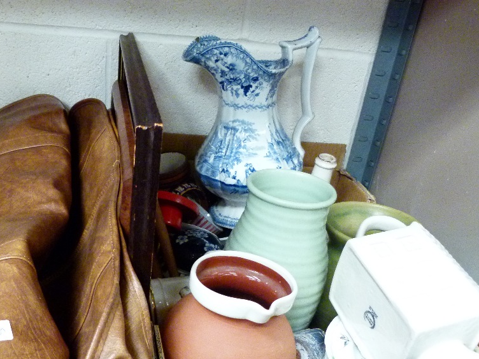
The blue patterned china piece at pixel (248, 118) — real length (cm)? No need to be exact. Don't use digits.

twenty-eight centimetres

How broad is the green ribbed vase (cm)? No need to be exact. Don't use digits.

thirteen centimetres

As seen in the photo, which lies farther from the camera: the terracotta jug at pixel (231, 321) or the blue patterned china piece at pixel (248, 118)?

the blue patterned china piece

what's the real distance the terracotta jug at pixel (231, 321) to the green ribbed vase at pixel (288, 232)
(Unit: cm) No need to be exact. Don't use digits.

fifteen centimetres

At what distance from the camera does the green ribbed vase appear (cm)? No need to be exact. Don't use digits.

ninety-four centimetres

